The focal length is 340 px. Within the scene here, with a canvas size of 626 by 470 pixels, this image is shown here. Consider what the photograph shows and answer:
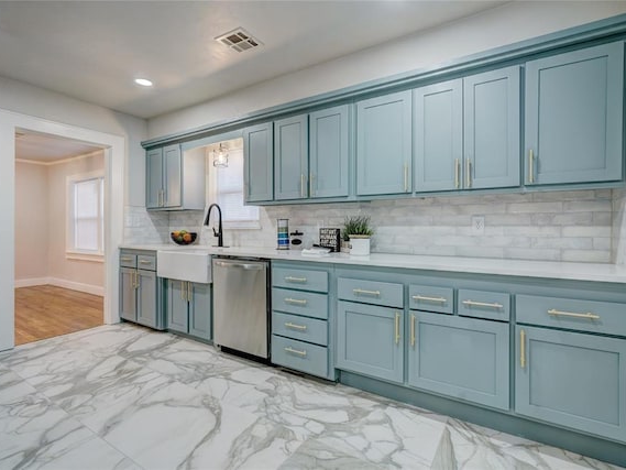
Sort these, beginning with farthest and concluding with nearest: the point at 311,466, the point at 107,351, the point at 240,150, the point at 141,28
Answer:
the point at 240,150, the point at 107,351, the point at 141,28, the point at 311,466

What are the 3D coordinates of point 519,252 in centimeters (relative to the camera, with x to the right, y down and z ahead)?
(143, 12, 237)

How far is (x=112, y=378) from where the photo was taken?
8.66 feet

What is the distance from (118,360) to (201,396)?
117 centimetres

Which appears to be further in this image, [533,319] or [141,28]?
[141,28]

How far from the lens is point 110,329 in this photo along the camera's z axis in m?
3.93

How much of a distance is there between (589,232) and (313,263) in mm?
1822

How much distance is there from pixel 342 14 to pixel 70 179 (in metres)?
6.43

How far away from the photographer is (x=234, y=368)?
284 centimetres

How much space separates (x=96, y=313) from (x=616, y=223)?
222 inches

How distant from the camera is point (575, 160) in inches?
77.3

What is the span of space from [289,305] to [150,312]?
6.65 ft

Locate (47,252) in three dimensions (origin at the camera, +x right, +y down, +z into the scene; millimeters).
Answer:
(-5602, 374, 7082)

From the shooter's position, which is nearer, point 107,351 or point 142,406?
point 142,406

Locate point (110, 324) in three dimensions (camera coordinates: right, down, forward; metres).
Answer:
(-2.49, 1.10, 4.14)

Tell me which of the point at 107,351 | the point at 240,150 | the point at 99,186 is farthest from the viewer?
the point at 99,186

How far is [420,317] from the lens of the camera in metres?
2.14

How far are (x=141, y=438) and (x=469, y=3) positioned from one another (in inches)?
132

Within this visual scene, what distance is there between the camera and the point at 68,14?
2353mm

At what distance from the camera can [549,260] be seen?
227 centimetres

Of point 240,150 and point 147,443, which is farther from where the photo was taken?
point 240,150

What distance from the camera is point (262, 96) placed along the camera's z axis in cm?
351

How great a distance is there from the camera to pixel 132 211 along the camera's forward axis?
14.4ft
